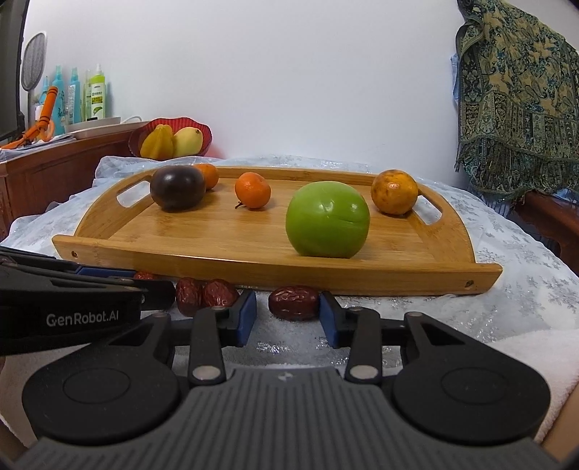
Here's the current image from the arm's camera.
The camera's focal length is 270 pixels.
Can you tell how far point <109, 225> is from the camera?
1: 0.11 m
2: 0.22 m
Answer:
2: 0.22 m
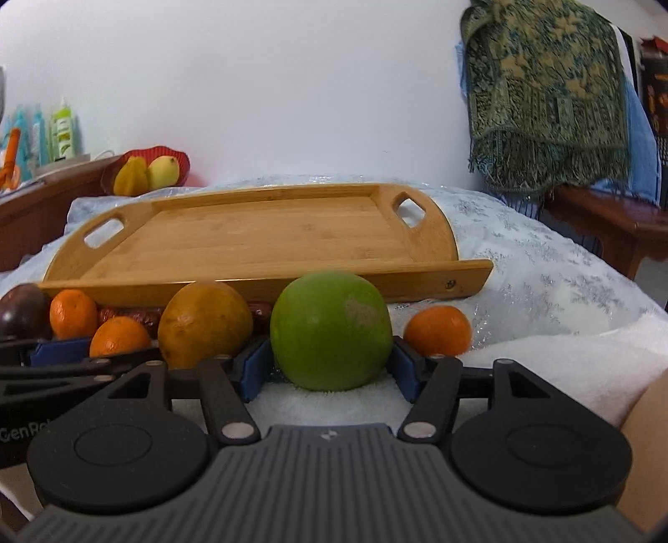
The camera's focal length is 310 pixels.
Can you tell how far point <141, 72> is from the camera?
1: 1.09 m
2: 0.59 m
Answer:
2: 0.59 m
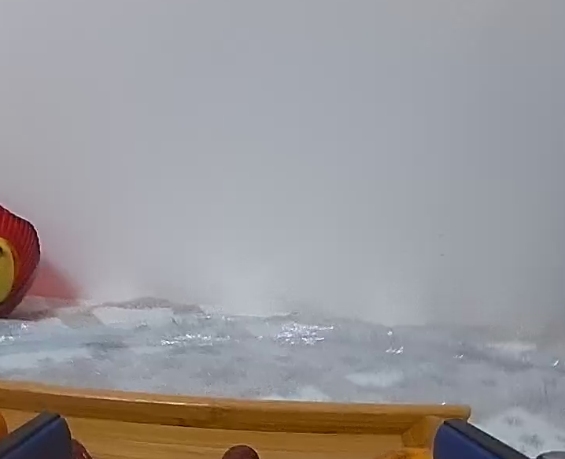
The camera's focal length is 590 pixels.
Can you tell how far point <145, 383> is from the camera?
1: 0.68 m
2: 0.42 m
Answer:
2: 0.42 m
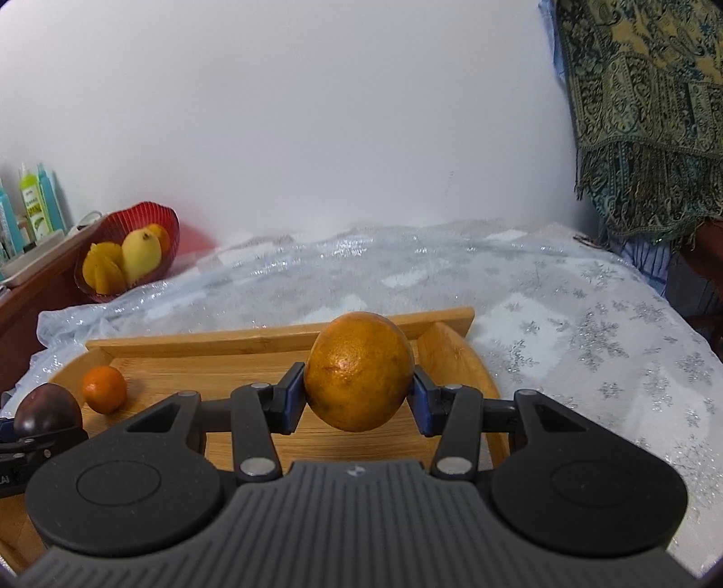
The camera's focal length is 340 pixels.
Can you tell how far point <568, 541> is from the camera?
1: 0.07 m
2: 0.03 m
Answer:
2: 0.03 m
